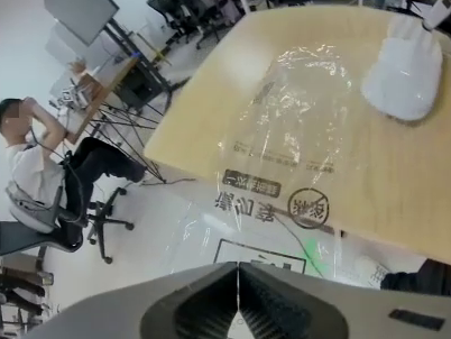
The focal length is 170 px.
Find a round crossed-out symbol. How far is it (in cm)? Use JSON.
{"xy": [310, 207], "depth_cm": 17.8}
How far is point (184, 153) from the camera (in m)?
0.275
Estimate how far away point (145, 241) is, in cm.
118.0
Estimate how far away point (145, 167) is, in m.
1.336
